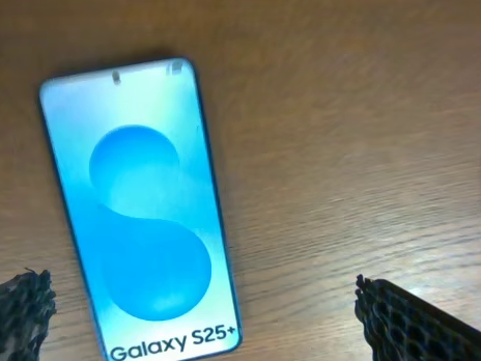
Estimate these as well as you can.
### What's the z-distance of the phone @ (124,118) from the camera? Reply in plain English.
In camera coordinates, the phone @ (124,118) has a depth of 163 millimeters.

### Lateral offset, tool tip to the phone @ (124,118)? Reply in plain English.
Measured left/right from the fingertips, the phone @ (124,118) sits 42 millimeters left.

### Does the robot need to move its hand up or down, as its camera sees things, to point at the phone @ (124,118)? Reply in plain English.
To face the phone @ (124,118) head-on, the arm should shift in its camera frame up.

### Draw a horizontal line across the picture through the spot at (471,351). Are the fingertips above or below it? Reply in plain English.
In the picture, the fingertips are above the spot at (471,351).

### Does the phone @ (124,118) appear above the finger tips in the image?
Yes.

